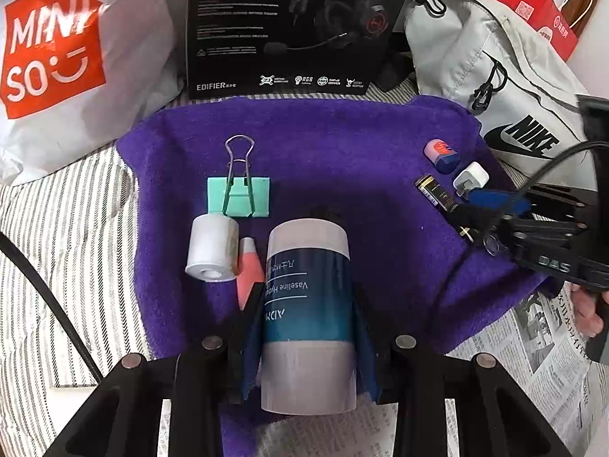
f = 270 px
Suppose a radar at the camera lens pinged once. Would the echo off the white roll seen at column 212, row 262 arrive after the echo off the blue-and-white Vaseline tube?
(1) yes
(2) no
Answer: (1)
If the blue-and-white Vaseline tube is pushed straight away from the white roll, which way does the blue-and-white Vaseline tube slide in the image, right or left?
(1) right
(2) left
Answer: (1)
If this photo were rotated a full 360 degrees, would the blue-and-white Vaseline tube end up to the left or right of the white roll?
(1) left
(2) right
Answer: (2)
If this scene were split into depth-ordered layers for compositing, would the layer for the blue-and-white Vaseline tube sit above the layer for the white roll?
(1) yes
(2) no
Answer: (1)
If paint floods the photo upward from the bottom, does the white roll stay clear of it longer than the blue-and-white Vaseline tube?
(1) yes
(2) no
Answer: (1)
